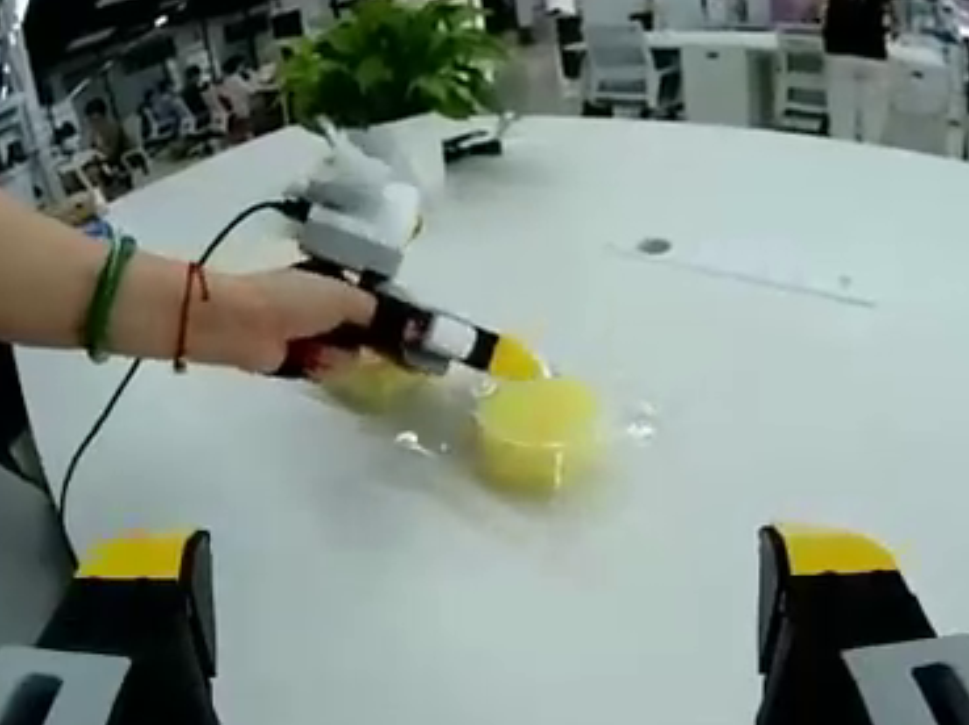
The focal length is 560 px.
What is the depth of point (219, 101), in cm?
492.4
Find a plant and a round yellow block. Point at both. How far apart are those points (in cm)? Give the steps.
Plant: pixel (395, 59), depth ≈ 74.8 cm
Round yellow block: pixel (537, 426), depth ≈ 31.9 cm
Gap in the image plane ≈ 44.8 cm
Depth gap = 74.8 - 31.9 = 42.9 cm
Distance = √(gap in the image plane² + depth gap²) = √(44.8² + 42.9²) = 62.0 cm
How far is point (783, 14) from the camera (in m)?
3.89
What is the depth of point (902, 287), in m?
0.43
